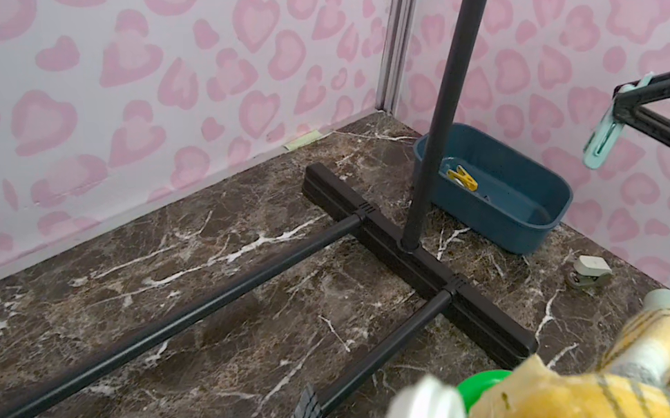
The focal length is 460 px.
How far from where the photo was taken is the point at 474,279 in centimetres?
60.2

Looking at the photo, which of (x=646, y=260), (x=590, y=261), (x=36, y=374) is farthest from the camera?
(x=646, y=260)

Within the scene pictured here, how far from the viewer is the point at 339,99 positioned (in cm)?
86.3

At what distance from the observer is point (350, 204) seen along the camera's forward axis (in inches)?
25.23

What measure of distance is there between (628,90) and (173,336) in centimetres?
46.7

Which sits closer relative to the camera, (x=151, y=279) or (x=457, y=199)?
(x=151, y=279)

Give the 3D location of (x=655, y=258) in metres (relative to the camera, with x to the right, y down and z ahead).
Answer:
(0.534, 0.079, 0.680)

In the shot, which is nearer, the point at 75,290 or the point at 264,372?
the point at 264,372

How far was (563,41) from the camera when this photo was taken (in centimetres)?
66.2

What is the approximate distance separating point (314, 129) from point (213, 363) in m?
0.439

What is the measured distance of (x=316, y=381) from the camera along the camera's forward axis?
19.21 inches

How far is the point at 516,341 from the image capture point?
1.606 ft

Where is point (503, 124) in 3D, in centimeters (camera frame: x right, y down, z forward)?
(30.7, -14.5, 80.0)

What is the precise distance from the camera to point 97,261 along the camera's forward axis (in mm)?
583

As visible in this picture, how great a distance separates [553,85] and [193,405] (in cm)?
64.3

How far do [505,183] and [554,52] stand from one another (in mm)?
215

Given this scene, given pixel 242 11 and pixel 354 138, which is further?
pixel 354 138

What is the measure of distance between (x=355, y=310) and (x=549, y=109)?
460 mm

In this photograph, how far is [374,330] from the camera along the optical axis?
0.533 m

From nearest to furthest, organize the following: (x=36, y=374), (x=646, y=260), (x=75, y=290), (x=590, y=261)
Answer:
(x=36, y=374) < (x=75, y=290) < (x=590, y=261) < (x=646, y=260)

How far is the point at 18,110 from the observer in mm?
529

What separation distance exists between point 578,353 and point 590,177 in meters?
0.319

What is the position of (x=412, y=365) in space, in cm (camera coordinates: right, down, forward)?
(8.7, 16.1, 50.5)
